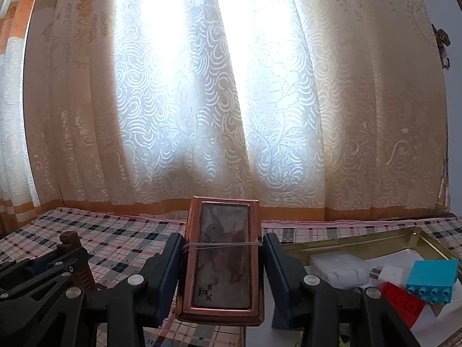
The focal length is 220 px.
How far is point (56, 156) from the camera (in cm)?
50.5
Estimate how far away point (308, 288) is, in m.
0.07
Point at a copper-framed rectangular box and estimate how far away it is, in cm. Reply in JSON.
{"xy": [221, 264], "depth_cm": 10.4}
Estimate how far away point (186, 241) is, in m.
0.11
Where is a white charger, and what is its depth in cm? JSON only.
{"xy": [391, 275], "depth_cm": 18.7}
